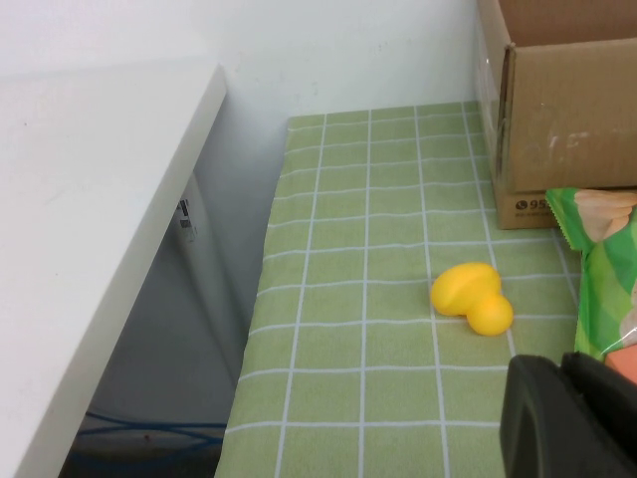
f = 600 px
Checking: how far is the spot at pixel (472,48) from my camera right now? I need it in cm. 60.1cm.
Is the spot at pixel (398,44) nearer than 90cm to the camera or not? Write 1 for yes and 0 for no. 1
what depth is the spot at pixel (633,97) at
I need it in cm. 38.3cm, roughly.
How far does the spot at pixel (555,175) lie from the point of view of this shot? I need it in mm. Close to 428mm.
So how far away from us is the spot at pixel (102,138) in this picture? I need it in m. Approximately 0.547m.
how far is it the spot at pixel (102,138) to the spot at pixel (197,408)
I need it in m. approx 0.625m
